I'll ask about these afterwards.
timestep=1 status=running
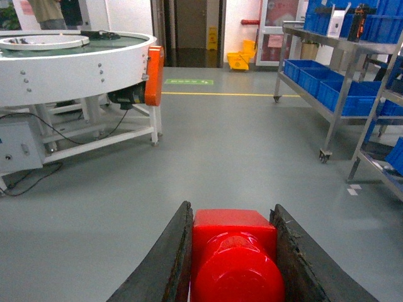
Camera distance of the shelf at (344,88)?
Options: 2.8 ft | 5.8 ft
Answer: 5.8 ft
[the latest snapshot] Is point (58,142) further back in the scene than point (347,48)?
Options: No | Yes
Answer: Yes
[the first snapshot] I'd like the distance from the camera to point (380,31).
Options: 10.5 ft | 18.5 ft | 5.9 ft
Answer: 5.9 ft
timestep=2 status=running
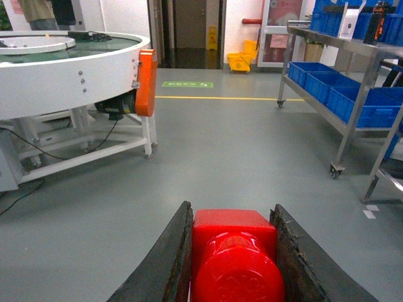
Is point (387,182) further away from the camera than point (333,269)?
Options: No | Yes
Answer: Yes
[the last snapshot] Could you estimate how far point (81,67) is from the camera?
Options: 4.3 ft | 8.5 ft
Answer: 4.3 ft
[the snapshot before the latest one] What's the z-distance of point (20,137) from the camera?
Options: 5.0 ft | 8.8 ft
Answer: 5.0 ft
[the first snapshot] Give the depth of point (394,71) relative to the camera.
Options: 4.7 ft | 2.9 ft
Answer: 4.7 ft
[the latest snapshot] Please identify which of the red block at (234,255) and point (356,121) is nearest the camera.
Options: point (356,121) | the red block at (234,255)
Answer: the red block at (234,255)
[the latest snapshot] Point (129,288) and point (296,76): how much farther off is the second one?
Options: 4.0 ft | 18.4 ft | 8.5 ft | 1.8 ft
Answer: 8.5 ft
